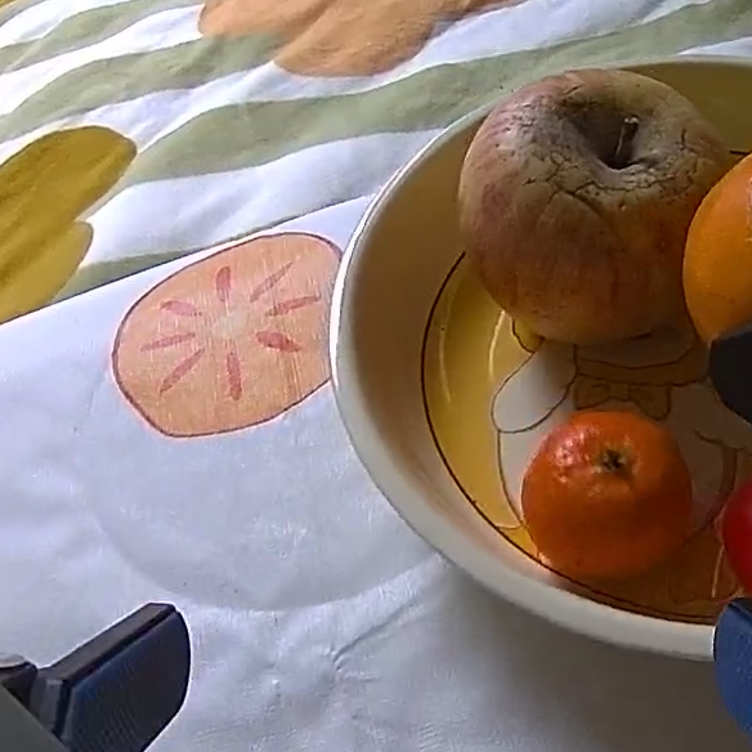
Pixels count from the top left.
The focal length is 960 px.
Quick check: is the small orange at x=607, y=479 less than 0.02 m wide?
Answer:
No
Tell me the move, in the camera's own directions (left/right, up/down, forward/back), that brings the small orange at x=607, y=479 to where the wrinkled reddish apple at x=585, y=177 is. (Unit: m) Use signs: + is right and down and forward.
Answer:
[-0.002, -0.068, 0.016]
